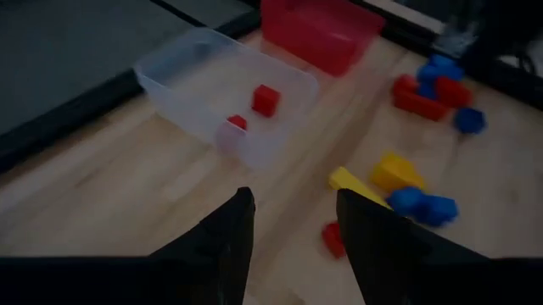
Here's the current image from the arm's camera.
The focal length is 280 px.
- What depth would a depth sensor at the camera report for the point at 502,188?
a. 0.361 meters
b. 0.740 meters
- a
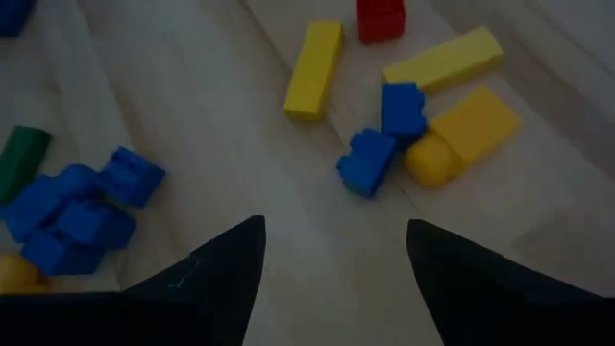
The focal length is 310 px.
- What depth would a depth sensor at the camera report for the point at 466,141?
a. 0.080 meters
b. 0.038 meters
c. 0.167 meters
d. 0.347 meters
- c
